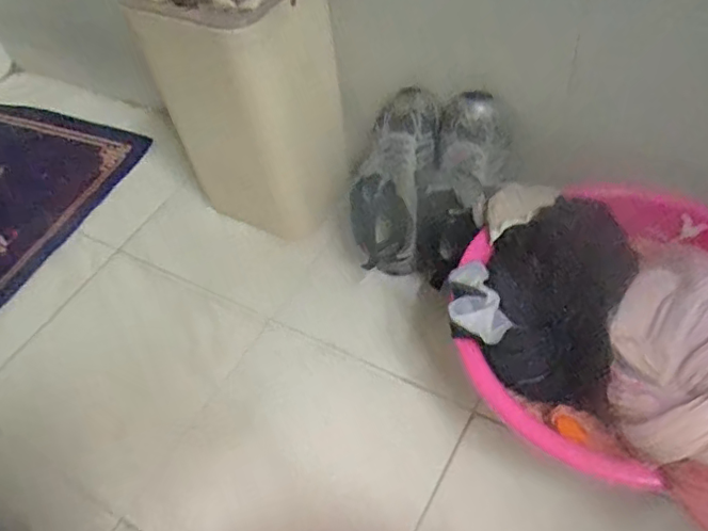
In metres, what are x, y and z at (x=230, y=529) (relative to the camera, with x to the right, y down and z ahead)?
(-0.138, 0.295, 0.680)

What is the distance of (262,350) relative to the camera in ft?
2.669

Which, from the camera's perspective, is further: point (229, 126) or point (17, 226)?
point (17, 226)

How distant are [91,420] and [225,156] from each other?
1.311 ft

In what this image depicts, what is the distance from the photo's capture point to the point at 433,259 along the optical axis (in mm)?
824

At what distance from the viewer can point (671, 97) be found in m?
0.712

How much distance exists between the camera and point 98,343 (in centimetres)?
87.3

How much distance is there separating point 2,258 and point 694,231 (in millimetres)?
976

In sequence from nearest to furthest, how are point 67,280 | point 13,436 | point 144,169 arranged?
point 13,436 → point 67,280 → point 144,169

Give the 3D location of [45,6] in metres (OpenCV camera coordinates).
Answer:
(-0.566, -0.474, 1.116)

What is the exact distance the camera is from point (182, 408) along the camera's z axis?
2.563 ft

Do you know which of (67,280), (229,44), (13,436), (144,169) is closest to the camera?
(229,44)

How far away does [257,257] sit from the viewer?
0.927 m

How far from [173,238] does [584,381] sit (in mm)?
647

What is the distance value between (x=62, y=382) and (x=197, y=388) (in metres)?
0.196

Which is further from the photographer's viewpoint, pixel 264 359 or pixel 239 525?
pixel 264 359

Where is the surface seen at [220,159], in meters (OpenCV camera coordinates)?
(-0.195, -0.154, 0.885)

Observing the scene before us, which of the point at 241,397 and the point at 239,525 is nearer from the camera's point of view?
the point at 239,525

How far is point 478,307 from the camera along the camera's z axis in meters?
0.606

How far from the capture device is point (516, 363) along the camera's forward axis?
60.6 centimetres

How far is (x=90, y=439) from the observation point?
76.6 cm

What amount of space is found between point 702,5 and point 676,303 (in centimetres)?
35.8

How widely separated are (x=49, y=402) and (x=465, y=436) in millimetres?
544
